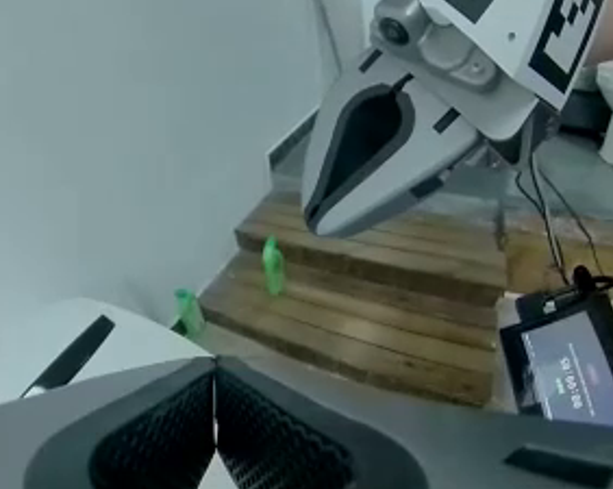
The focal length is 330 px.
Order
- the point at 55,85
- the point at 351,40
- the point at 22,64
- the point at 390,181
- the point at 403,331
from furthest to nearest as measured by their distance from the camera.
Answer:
the point at 351,40 > the point at 403,331 > the point at 55,85 > the point at 22,64 > the point at 390,181

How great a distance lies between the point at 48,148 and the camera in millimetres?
582

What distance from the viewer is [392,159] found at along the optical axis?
15.7cm

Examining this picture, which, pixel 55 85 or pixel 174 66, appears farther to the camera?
pixel 174 66

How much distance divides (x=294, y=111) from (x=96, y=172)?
46.81 inches

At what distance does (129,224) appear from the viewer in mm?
859

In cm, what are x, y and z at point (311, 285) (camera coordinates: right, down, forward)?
(2.2, 15.2, 123.6)

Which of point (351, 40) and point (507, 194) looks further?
point (351, 40)

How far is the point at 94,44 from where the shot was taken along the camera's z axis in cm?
61.0

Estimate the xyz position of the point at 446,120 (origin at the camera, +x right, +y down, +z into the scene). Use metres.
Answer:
(0.065, -0.053, 0.142)

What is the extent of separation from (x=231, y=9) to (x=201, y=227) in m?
0.864

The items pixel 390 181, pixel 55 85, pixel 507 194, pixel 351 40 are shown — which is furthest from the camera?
pixel 351 40

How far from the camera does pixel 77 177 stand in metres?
0.671

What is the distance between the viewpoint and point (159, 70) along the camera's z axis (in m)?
0.826

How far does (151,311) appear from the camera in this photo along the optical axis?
1016mm

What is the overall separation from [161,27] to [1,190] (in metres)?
0.667

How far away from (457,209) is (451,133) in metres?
1.290

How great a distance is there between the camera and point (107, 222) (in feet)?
2.587

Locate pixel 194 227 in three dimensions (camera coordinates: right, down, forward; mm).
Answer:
(-399, -57, 1139)

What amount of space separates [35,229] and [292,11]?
158.8 centimetres

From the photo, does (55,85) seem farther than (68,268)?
No

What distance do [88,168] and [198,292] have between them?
0.671 meters

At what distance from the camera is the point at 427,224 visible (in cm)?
128.3
